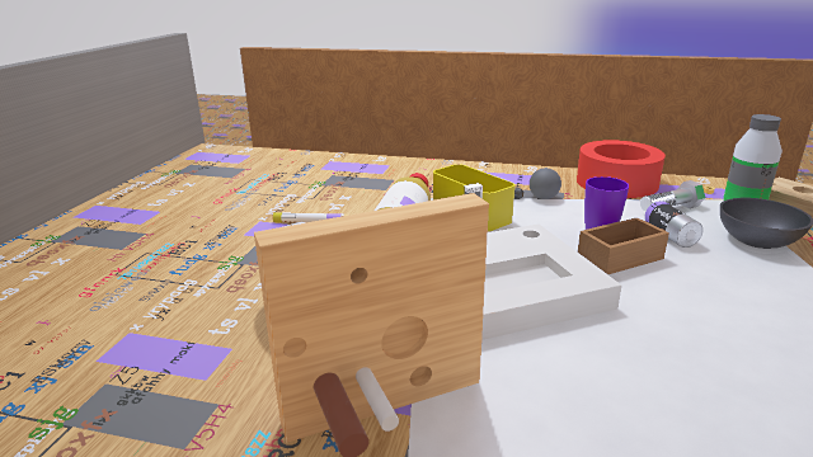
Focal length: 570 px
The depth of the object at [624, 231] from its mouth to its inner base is 27 mm.
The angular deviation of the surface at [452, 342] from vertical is 0 degrees.
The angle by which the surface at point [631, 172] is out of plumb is 0 degrees.
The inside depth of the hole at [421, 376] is 10 mm.
